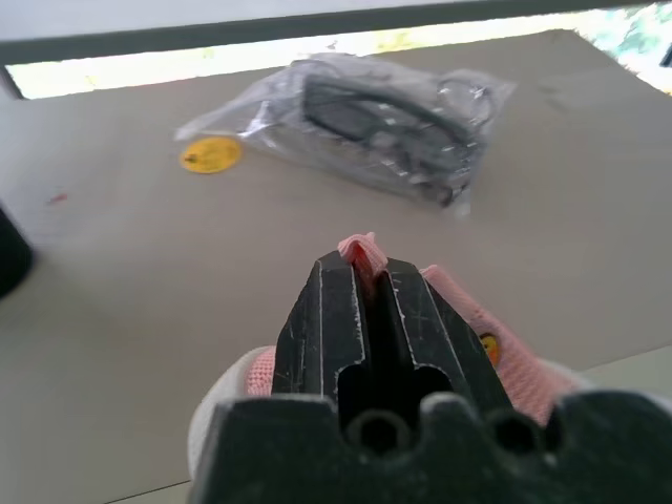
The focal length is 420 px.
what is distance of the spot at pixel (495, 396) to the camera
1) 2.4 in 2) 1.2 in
1
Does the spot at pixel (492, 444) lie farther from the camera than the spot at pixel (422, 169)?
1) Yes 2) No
2
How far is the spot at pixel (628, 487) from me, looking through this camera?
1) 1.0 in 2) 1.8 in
2
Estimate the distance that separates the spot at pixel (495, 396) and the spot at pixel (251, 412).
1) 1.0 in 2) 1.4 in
2
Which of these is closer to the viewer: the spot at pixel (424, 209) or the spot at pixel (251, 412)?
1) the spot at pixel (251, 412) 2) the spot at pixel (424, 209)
1
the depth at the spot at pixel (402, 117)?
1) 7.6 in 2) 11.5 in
2
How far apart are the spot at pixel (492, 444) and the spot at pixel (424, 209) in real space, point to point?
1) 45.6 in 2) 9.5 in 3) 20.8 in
2
